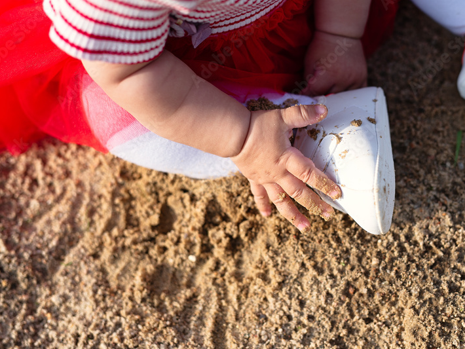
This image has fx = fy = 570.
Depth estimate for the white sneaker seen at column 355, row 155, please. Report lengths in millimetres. 464
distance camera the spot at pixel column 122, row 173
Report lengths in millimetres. 604
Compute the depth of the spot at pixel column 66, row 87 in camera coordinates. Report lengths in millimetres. 537
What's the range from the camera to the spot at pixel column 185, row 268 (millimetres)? 557
